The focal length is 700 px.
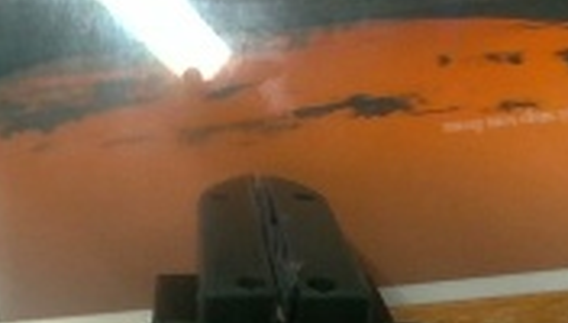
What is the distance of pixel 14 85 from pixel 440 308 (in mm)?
76

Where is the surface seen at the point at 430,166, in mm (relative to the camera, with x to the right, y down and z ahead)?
(22, 1, 113)

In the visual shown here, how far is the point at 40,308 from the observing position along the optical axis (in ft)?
0.349

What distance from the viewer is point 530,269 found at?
0.111 m

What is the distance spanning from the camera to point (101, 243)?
0.109 meters

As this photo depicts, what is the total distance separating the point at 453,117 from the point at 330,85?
0.76 inches

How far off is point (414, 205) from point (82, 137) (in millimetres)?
54

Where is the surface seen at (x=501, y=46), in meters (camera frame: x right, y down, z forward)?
(0.033, -0.017, 0.114)

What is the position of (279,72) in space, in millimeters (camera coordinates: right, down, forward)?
(-1, -14, 114)

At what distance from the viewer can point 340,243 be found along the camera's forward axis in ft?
0.283

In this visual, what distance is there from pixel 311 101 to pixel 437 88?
0.019 m

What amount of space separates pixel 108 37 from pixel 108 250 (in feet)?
0.114

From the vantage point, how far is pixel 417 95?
0.114m

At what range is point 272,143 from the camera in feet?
0.371

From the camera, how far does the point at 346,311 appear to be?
0.076m

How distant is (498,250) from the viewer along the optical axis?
0.111 meters

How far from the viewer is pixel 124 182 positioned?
11.1 centimetres
